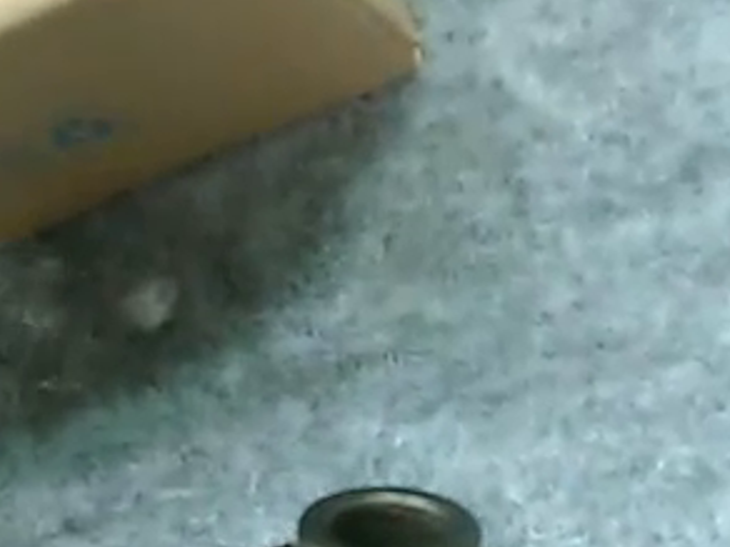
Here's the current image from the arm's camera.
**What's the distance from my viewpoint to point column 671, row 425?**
I'd say 13.6 cm.

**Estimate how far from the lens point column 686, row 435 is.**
Around 13.5 cm.

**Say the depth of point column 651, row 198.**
It's 14.1 cm away.

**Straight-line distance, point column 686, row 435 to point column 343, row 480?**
It comes to 4.7 cm.

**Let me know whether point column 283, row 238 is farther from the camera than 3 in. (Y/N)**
Y.

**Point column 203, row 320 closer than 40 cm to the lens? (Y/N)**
Y.

